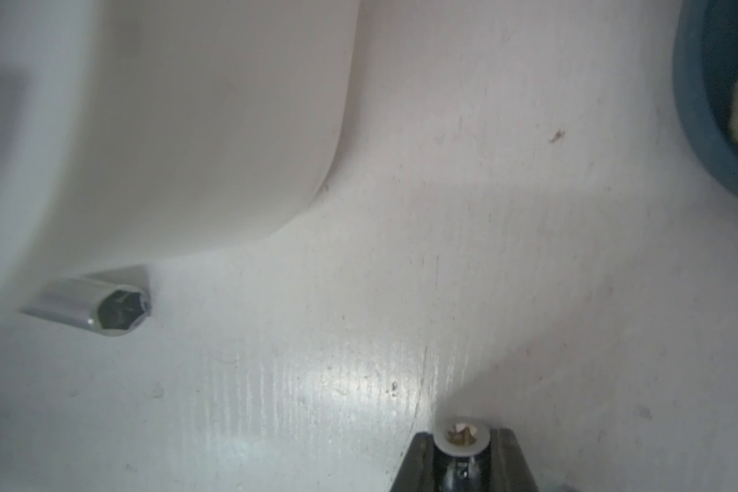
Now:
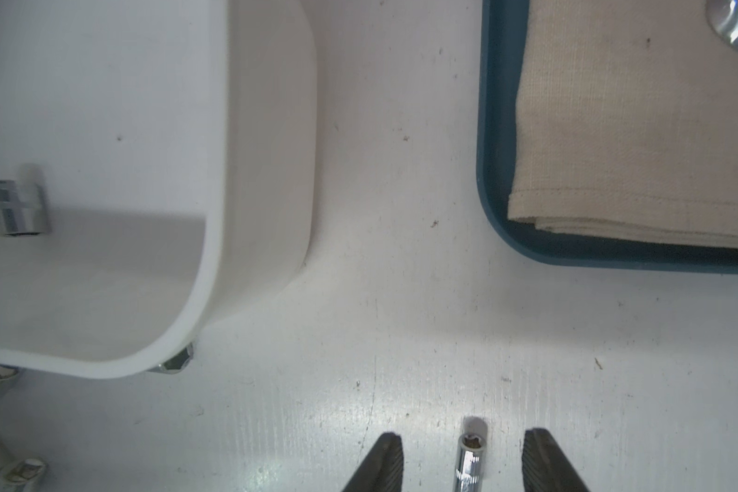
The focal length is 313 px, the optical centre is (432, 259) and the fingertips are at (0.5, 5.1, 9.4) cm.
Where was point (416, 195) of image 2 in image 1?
[535, 79]
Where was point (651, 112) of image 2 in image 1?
out of view
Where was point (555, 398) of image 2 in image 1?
[725, 456]
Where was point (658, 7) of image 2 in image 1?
out of view
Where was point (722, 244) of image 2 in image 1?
out of view
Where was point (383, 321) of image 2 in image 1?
[445, 294]
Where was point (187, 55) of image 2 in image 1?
out of view
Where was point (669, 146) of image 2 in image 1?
out of view
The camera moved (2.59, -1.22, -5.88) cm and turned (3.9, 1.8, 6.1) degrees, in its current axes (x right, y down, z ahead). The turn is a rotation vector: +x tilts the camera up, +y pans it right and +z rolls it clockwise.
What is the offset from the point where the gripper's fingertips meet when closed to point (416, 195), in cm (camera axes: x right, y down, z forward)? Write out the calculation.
In image 1: (535, 79)
Lens distortion: small
Without the rotation = (535, 79) rotated by (-3.9, -1.8, -6.1) degrees = (503, 99)
Shift in y = 99 - 195 = -96 px
Pixels from centre = 99 - 259 = -160 px
Depth = (focal length * move down - pixels from centre * move ahead) / shift = (313 * (-1.22) - (-160) * (-5.88)) / (-96) = (-381.86 - 940.8) / (-96) = -1322.66 / (-96) = 13.8 cm
Right of the camera = (x - centre x) * depth / focal length = (416 - 432) * 13.8 / 313 = -0.7 cm
Down from the camera = (y - centre y) * depth / focal length = (195 - 259) * 13.8 / 313 = -2.8 cm
Offset = (right, down, depth) - fingertips = (-0.7, -2.8, 13.8) - (0.5, 5.1, 9.4) = (-1.2, -7.9, 4.4) cm
Is that point where the fingertips would close? no
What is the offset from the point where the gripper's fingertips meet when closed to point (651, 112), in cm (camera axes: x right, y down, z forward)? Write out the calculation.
In image 1: out of view, so can't triangulate
Depth by eye: about 11.6 cm
Right of the camera: about 8.1 cm
Down from the camera: about -5.1 cm
Offset = (right, down, depth) - fingertips = (8.1, -5.1, 11.6) - (0.5, 5.1, 9.4) = (7.6, -10.2, 2.2) cm
Is that point where the fingertips would close? no
